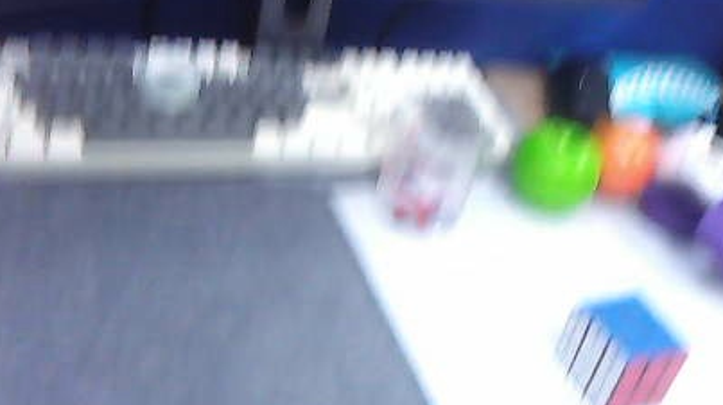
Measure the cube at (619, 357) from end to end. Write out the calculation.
Actual size ~ 8.2 cm
Opposite edges: (576, 310), (659, 400)
Size in the image = sqrt((659 - 576)**2 + (400 - 310)**2) = 122 px
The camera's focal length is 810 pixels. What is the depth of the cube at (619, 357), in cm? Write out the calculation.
Depth = focal length * actual size / size in the image = 810 * 8.2 / 122 = 54.4 cm
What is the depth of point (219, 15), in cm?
75.6
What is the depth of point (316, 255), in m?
0.565
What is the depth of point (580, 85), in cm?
81.8
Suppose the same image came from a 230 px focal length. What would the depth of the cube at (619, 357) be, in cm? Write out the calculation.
Depth = focal length * actual size / size in the image = 230 * 8.2 / 122 = 15.5 cm
